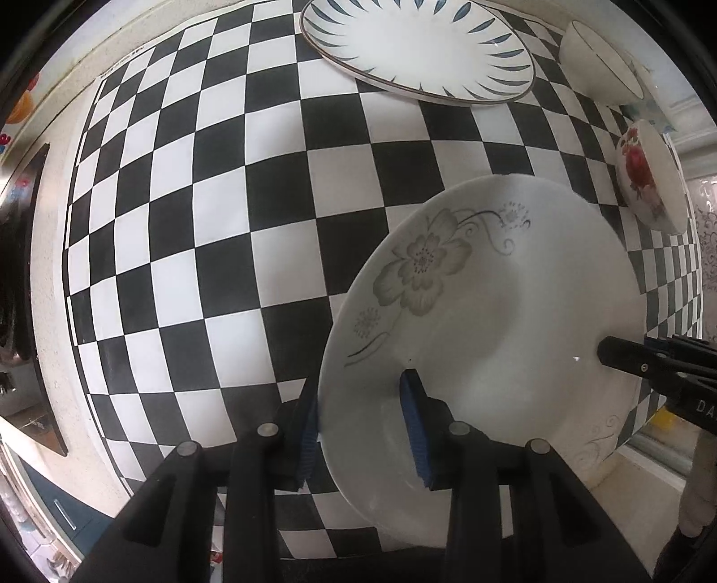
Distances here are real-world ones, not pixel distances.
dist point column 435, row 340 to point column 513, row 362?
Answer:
2.6 inches
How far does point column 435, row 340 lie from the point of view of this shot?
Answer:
6.1 inches
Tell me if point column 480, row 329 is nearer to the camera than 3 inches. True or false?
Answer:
False
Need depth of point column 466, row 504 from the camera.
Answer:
2.0 inches
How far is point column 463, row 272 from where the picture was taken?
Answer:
5.7 inches
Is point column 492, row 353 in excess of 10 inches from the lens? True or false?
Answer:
False
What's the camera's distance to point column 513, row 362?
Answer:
6.7 inches
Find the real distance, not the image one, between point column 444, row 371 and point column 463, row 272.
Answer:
2.4 inches
